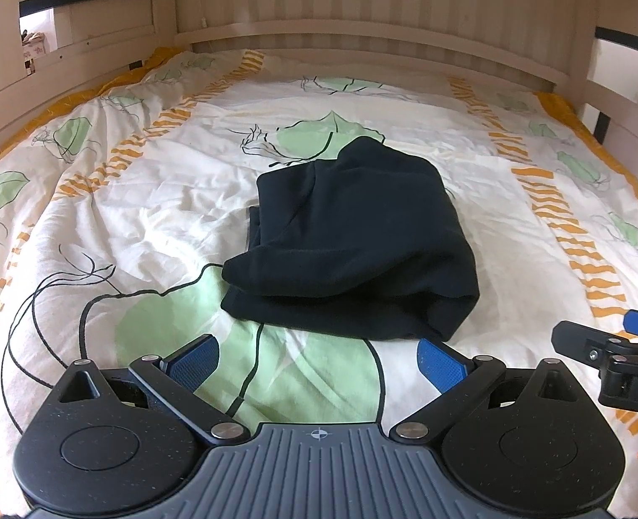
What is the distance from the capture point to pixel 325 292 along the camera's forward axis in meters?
0.218

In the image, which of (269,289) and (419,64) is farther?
(419,64)

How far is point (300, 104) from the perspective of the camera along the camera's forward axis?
26.85 inches

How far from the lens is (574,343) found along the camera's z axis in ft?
0.366

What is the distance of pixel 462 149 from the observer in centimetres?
54.8

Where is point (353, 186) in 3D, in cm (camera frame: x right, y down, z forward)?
(3.4, -7.2, 30.4)

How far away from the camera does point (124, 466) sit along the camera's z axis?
4.2 cm

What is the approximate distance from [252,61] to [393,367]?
125.2cm

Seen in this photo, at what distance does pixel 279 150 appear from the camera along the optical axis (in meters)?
0.521

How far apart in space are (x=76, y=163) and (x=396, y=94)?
32.37 inches

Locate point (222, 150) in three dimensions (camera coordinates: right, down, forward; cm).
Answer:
(-17.0, -19.3, 51.2)

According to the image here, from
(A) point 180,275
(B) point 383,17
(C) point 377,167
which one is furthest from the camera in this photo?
(B) point 383,17

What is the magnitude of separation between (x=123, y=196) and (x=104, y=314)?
0.318 meters

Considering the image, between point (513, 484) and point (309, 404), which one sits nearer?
point (513, 484)

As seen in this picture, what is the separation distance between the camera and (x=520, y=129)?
71.2cm

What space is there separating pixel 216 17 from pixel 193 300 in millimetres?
1396

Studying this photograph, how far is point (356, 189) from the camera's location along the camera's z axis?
30.1 centimetres

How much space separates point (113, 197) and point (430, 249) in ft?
1.525

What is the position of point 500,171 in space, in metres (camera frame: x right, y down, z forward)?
(0.342, -0.169, 0.503)

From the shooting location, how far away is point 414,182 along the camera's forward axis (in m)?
0.300

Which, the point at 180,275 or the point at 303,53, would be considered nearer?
the point at 180,275

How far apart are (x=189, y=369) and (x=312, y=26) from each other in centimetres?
134.5

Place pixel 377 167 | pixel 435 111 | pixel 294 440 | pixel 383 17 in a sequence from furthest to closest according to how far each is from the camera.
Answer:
pixel 383 17
pixel 435 111
pixel 377 167
pixel 294 440
